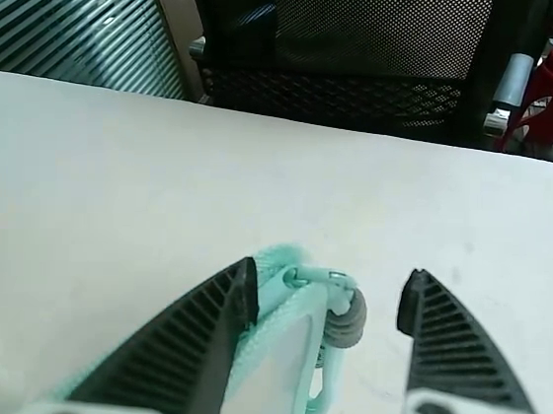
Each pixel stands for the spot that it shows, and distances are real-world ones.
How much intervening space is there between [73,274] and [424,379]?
0.299 meters

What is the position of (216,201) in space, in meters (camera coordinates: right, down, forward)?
(-0.047, -0.004, 0.352)

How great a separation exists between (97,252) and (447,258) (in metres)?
0.257

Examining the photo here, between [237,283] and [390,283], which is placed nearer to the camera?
[237,283]

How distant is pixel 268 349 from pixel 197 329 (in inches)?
1.47

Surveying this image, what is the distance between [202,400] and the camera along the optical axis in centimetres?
9.7

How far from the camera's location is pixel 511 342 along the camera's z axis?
0.935 ft

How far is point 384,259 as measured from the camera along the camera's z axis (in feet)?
1.050

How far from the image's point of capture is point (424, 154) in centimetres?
36.7

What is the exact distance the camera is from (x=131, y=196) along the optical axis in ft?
1.177

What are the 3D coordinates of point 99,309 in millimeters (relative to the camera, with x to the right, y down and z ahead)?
(-122, 70, 309)

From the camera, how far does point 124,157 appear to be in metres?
0.380

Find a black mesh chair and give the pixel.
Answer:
(375, 45)

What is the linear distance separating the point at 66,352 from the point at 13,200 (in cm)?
14.0

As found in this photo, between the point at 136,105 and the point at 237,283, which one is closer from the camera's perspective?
the point at 237,283

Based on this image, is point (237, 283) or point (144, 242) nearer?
point (237, 283)

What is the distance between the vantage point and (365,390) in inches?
10.75

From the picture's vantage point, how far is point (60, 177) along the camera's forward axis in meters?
0.371
